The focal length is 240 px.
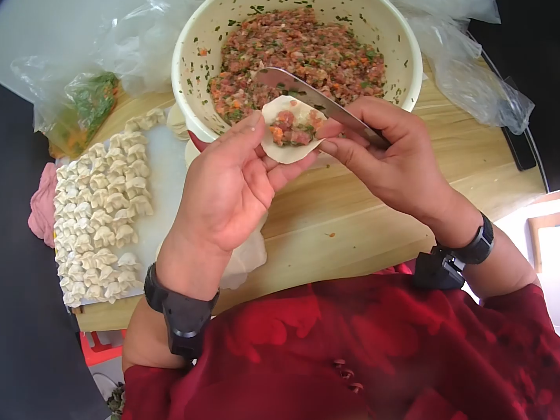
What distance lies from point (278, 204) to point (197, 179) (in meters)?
0.182

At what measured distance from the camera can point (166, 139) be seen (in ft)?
1.220

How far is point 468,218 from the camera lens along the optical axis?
172 mm

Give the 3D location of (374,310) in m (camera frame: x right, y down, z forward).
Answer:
(0.089, 0.096, 0.205)

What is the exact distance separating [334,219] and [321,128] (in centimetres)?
17.1

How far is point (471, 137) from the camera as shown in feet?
1.050

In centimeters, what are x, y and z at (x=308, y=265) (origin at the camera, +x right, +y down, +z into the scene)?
(3.9, 7.8, 33.2)

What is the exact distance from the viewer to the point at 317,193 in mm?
342

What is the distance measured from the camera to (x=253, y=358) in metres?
0.186

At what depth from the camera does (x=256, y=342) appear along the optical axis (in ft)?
0.667

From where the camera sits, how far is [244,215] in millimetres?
201

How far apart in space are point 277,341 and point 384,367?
0.101 metres

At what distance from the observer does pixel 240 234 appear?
20.0cm

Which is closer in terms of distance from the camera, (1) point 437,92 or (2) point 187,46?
(2) point 187,46

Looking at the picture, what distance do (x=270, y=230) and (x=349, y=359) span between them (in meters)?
0.207

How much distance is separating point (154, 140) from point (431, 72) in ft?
1.732

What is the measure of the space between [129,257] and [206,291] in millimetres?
206

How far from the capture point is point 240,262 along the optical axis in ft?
1.062

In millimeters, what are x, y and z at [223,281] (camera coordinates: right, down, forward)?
(-83, 102, 336)
